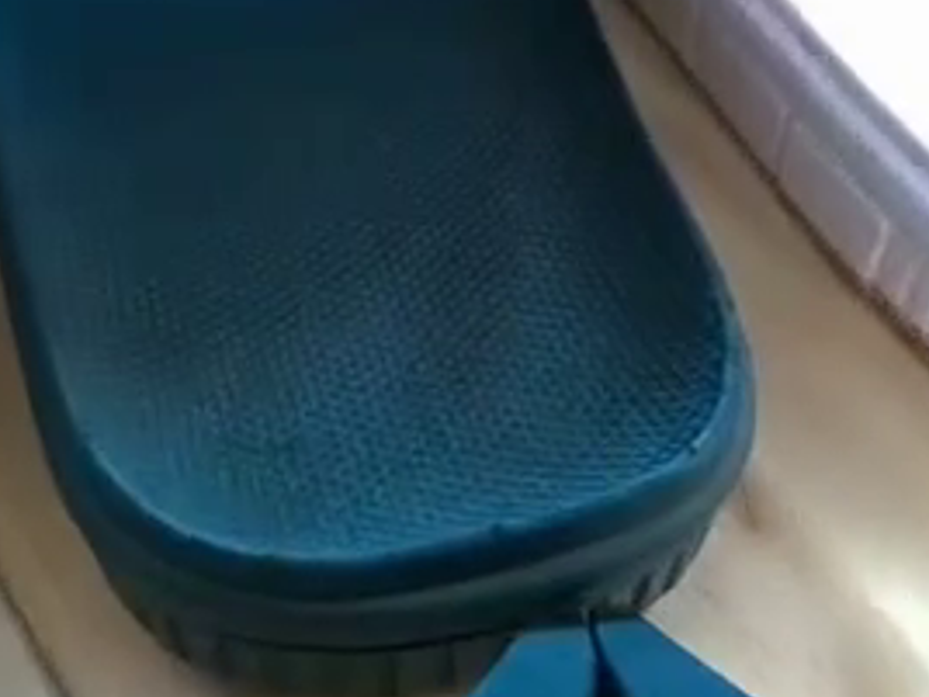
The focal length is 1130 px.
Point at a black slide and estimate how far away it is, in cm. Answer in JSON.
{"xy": [379, 331], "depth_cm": 12.5}
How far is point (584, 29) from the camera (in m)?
0.15
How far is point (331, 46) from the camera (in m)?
0.14
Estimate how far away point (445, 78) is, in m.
0.14
